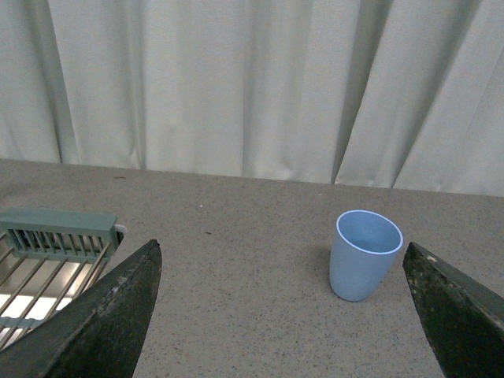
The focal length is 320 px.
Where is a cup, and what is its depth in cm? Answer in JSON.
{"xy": [365, 255], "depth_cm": 35.2}
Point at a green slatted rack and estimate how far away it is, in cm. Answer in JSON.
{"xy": [56, 235], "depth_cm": 50.3}
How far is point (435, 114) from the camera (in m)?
0.56
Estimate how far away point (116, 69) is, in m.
0.56
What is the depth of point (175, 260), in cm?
45.9
